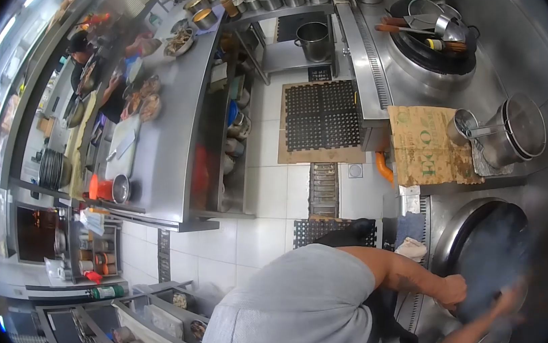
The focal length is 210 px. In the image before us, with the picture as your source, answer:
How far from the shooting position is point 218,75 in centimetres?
132.9

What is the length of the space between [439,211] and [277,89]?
5.229 ft

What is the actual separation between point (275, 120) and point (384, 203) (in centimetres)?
110.8

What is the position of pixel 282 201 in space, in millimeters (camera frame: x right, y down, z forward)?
(61, 220, 1525)

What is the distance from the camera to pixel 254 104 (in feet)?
5.604

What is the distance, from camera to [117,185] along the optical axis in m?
0.907

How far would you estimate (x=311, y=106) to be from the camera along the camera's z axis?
1639mm

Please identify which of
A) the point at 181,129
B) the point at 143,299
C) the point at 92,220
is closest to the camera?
the point at 181,129

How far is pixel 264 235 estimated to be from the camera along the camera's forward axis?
1.529 meters

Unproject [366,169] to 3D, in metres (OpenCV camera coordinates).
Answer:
(0.665, -0.014, 1.380)

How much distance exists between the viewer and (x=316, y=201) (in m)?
1.478

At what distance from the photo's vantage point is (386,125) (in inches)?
29.20

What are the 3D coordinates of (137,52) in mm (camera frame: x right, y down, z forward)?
(-932, -807, 994)

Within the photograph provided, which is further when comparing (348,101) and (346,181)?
(348,101)

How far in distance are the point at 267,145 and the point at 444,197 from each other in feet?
4.311

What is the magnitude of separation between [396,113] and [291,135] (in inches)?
40.23

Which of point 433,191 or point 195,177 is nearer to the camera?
point 433,191

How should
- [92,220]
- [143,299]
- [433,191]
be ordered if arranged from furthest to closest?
1. [92,220]
2. [143,299]
3. [433,191]

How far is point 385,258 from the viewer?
12.09 inches

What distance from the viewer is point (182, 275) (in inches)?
68.01

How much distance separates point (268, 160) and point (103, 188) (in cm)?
121.9

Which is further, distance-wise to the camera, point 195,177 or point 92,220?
point 92,220

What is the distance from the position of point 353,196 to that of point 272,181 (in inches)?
24.36
